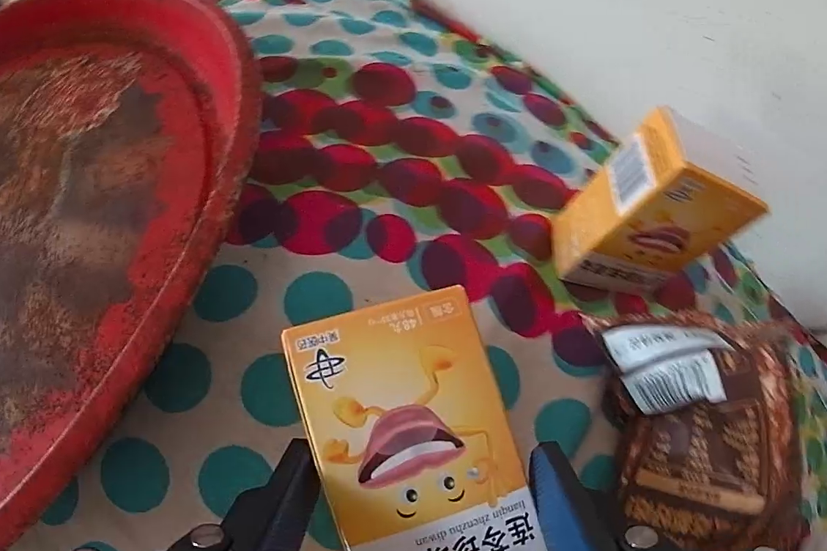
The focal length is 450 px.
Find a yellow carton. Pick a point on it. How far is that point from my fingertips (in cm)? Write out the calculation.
Where the fingertips would meet: pixel (422, 444), depth ≈ 13.1 cm
Yellow carton: pixel (417, 457), depth ≈ 11.0 cm
Ahead = object depth - fingertip depth = 11.0 - 13.1 = -2.1 cm
Right of the fingertips ≈ -0.1 cm
Down from the fingertips ≈ -0.2 cm
Total distance = √(ahead² + right² + down²) = √((-2.1)² + (-0.1)² + (-0.2)²) = 2.1 cm
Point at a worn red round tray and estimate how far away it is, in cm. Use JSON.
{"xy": [124, 157], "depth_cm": 16.1}
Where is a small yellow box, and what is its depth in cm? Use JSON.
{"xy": [677, 190], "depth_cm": 12.7}
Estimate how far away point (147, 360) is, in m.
0.10
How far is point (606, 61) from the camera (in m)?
0.23
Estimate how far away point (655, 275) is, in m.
0.18
